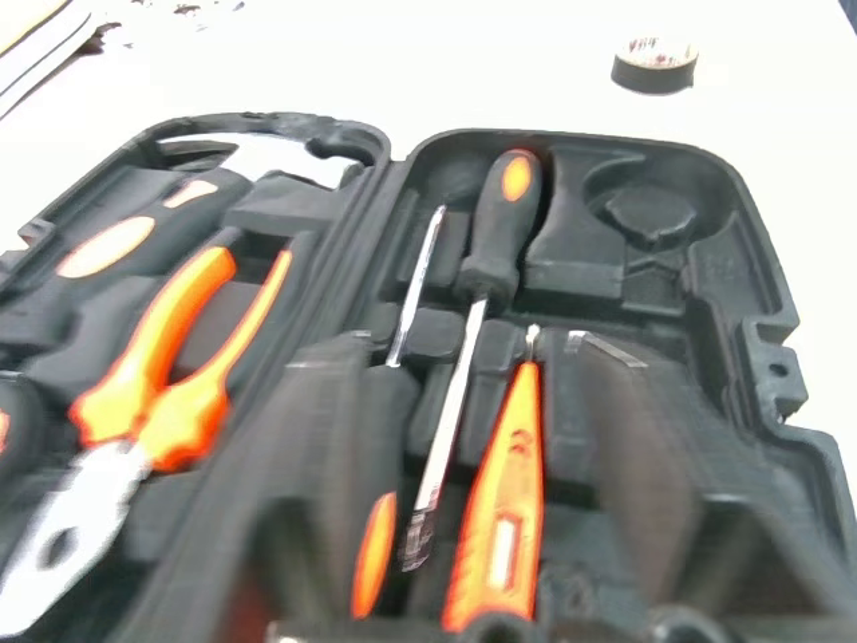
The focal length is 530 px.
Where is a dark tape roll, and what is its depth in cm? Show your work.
Location: (655, 64)
Endpoints: (615, 57), (693, 72)
Size in pixels = √((693 − 615)² + (72 − 57)²) = 79 px
Actual size ≈ 4.7 cm
Depth = focal length × actual size ÷ size in pixels = 530 × 4.7 ÷ 79 = 31.5 cm
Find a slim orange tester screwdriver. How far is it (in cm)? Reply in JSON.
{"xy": [502, 497], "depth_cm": 13.1}
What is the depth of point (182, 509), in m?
0.133
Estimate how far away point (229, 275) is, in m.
0.204
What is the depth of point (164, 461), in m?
0.147
